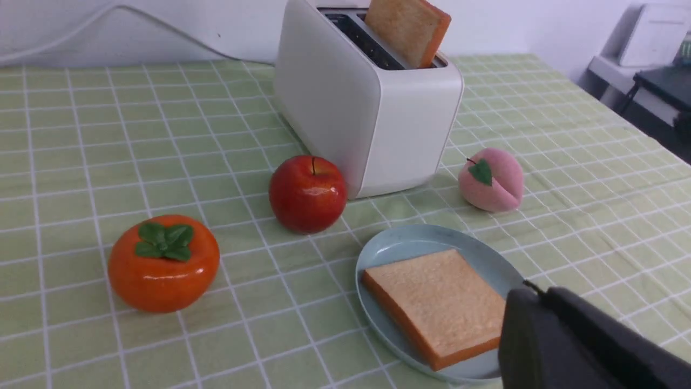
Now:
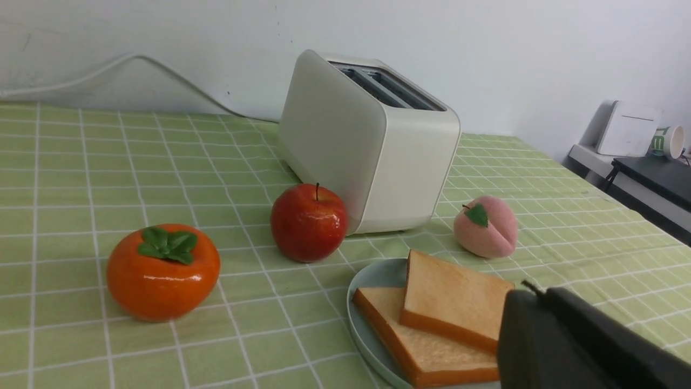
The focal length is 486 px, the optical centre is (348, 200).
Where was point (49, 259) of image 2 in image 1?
[53, 252]
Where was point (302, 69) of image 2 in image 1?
[292, 20]
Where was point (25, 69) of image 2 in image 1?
[6, 33]
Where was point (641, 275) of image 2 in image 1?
[650, 214]
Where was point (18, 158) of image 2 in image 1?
[10, 137]
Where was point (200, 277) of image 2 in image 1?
[199, 270]
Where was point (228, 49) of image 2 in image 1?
out of view
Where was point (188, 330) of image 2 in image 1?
[194, 318]
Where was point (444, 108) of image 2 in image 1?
[445, 62]
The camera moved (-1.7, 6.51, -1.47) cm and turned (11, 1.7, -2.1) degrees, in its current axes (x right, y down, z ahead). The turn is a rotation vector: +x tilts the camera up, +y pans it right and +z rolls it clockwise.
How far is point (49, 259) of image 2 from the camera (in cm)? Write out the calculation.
In image 1: (53, 252)
Lens distortion: small
With the camera's turn undone = (53, 252) rotated by (-11, -1.7, 2.1) degrees = (17, 340)
Parallax in y = 340 - 259 = 81 px
Pixels from centre = 340 - 200 = 140 px
Depth = (focal length × move down - pixels from centre × move ahead) / parallax = (486 × 6.51 - 140 × (-1.47)) / 81 = (3163.86 - (-205.8)) / 81 = 3369.66 / 81 = 41.6 cm
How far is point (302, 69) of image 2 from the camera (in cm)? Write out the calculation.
In image 1: (292, 20)
Lens distortion: small
With the camera's turn undone = (292, 20) rotated by (-11, -1.7, 2.1) degrees = (285, 118)
Parallax in y = 118 - 69 = 49 px
Pixels from centre = 118 - 200 = -82 px
Depth = (focal length × move down - pixels from centre × move ahead) / parallax = (486 × 6.51 - (-82) × (-1.47)) / 49 = (3163.86 - 120.54) / 49 = 3043.32 / 49 = 62.1 cm
